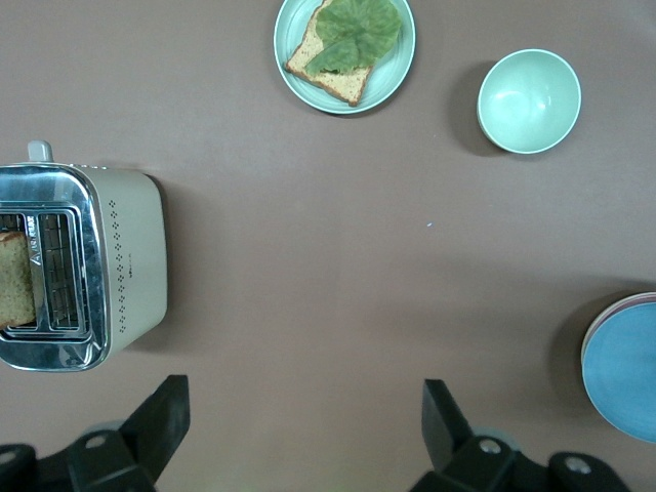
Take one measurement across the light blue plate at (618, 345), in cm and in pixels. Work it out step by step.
True size ≈ 19.0 cm
Edge pixels: (619, 304), (619, 428)
Apparent size = 428 - 304 = 124 px
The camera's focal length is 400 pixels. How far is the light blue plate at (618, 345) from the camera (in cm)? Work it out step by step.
Depth = focal length · true size / apparent size = 400 · 19.0 / 124 = 61.3 cm
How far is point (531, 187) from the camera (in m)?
0.592
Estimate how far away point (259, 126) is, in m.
0.598
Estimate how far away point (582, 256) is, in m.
0.602
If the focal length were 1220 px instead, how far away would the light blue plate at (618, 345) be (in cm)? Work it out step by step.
Depth = focal length · true size / apparent size = 1220 · 19.0 / 124 = 186.9 cm
